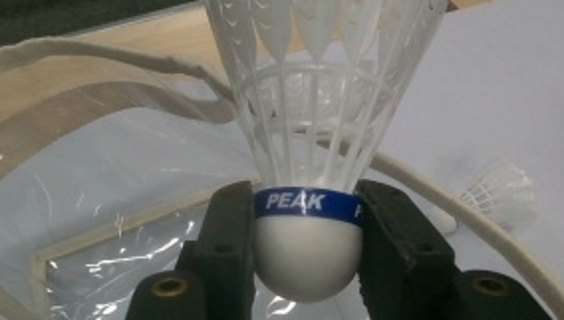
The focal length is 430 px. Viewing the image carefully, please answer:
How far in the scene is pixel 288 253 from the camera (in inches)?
3.50

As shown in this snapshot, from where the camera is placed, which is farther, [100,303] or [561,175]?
[561,175]

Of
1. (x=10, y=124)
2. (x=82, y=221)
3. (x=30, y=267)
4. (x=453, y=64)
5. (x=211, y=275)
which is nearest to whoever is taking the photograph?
(x=211, y=275)

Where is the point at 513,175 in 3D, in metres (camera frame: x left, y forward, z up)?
(-0.188, 0.357, -0.013)

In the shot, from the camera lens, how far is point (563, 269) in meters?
0.385

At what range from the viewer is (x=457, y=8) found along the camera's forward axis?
1.803 feet

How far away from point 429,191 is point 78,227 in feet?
0.892

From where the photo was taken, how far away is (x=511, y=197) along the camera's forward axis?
35.5 centimetres

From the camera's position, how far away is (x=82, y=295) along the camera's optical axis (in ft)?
0.995

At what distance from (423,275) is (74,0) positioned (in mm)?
1441

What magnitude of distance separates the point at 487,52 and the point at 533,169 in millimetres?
144

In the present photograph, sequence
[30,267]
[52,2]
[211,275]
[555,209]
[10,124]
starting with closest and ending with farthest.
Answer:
1. [211,275]
2. [10,124]
3. [30,267]
4. [555,209]
5. [52,2]

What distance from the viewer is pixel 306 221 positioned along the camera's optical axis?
0.090 m

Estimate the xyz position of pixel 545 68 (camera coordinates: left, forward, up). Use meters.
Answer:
(-0.293, 0.498, 0.101)

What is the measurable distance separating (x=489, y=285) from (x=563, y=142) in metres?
0.459

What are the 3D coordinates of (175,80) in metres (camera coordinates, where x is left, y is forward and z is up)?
(0.053, 0.215, 0.039)

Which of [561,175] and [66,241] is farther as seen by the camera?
[561,175]

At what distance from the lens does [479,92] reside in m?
0.465

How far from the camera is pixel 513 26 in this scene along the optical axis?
20.49 inches

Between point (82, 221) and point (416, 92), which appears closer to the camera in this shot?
point (82, 221)

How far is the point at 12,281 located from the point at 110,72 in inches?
5.38

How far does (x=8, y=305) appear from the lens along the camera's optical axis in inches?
9.31

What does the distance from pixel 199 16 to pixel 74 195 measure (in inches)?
9.48
